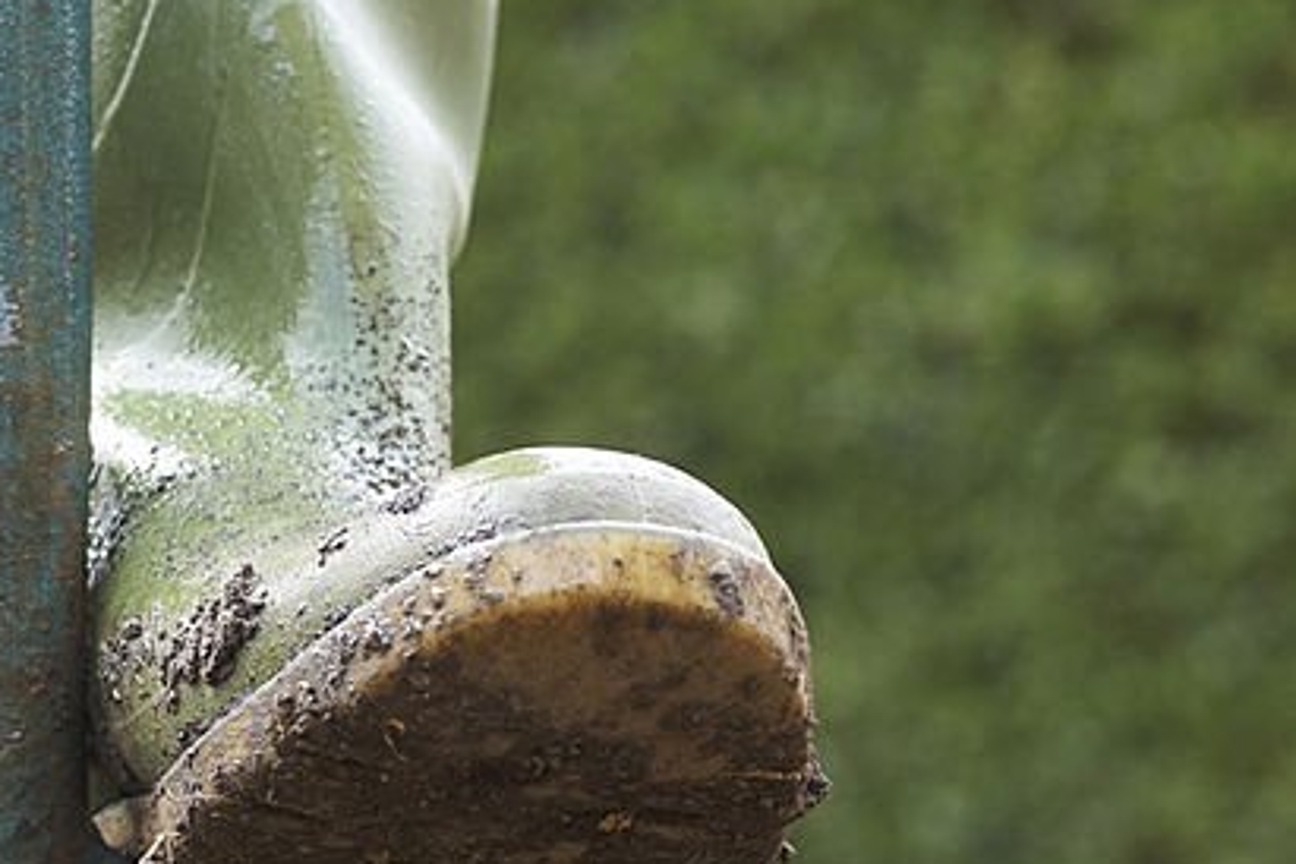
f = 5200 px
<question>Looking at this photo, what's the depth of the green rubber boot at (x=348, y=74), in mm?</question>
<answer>roughly 1065 millimetres</answer>
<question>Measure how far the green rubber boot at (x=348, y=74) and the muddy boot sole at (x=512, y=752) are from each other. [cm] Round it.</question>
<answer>roughly 19 centimetres</answer>
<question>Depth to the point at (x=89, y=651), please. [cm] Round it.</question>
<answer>roughly 102 centimetres</answer>
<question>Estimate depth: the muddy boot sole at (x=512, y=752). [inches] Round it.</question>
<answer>roughly 37 inches</answer>
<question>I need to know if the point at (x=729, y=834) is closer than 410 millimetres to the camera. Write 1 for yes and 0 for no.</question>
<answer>0</answer>
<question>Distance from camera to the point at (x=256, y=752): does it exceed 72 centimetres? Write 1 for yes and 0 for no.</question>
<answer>1</answer>
